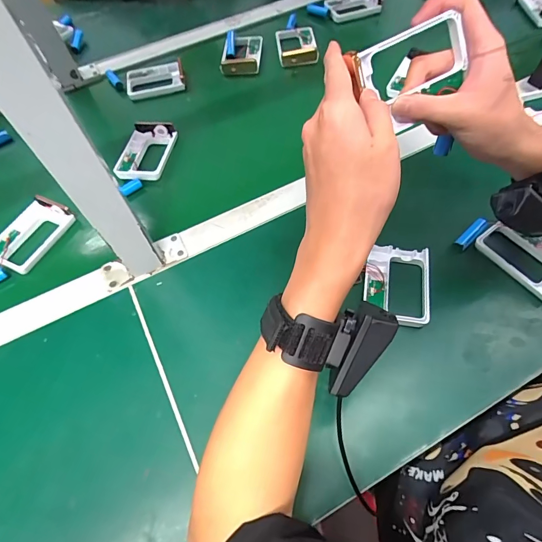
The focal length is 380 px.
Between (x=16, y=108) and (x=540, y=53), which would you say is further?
(x=540, y=53)

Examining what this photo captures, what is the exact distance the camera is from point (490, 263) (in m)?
0.42

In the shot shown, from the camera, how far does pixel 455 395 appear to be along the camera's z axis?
37.1 centimetres

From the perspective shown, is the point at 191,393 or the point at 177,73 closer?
the point at 191,393

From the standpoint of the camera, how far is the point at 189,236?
476 millimetres

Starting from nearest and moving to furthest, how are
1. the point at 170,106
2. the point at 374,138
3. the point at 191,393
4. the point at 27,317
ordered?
the point at 374,138
the point at 191,393
the point at 27,317
the point at 170,106

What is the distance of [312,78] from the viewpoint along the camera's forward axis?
25.26 inches

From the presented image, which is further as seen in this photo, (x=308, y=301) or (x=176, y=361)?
(x=176, y=361)

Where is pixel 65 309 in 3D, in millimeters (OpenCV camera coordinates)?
(-236, 44, 443)

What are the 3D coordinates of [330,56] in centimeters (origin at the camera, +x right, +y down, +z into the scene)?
(4.4, -15.8, 27.0)

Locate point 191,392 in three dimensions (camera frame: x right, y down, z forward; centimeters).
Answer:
(-7.8, 12.0, 37.9)

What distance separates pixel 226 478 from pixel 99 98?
717mm

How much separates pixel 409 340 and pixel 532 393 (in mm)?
167

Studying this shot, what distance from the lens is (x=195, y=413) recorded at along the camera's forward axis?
36.7cm

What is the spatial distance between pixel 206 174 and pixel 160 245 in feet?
0.84

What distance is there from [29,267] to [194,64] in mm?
439

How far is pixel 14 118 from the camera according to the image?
256 millimetres

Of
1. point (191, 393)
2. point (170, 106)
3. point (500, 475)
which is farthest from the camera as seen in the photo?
point (170, 106)

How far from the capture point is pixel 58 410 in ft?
1.27

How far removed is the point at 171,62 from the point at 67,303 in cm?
47.2

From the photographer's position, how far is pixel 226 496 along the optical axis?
0.24 meters

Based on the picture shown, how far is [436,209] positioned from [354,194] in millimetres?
293

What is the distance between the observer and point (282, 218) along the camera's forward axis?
0.47m
